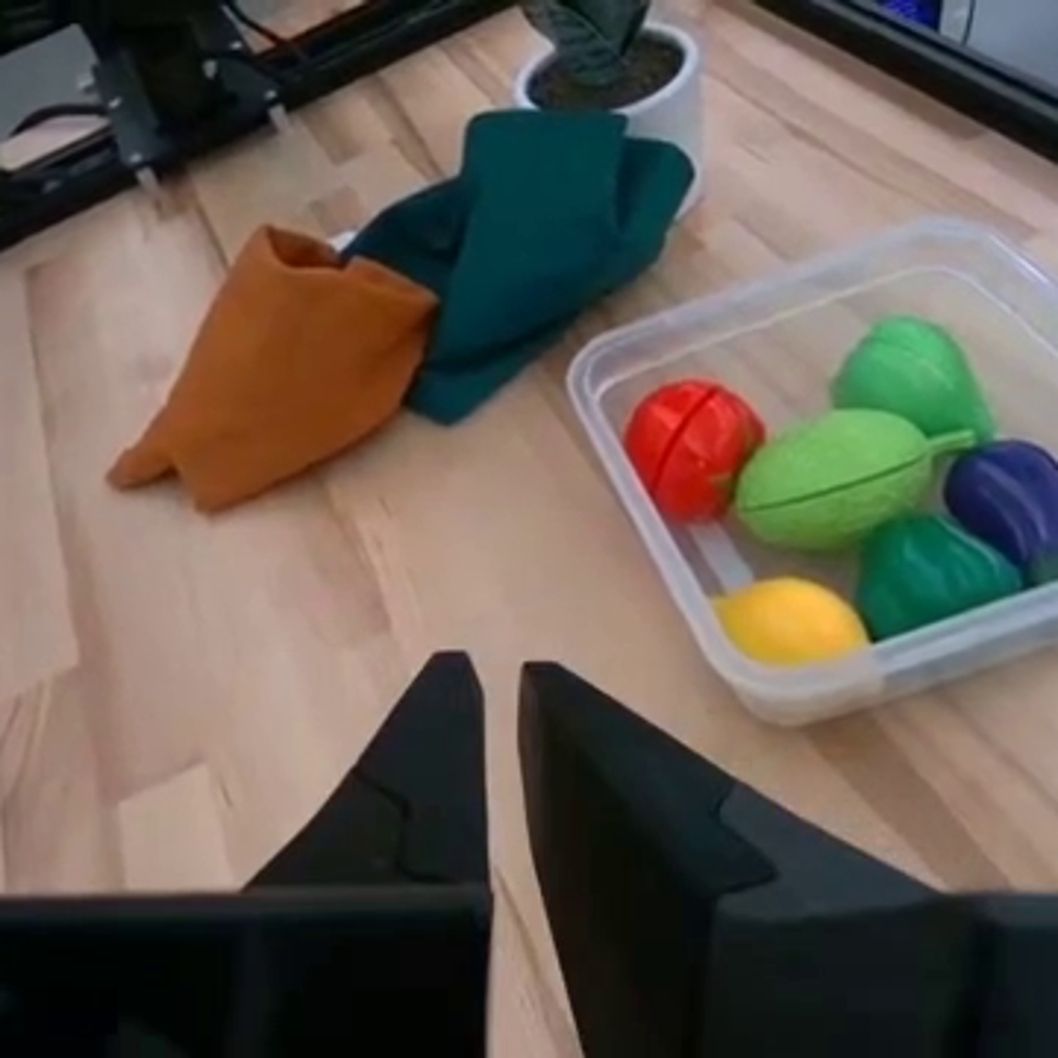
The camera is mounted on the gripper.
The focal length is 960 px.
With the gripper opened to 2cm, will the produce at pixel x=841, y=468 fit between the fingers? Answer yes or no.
No

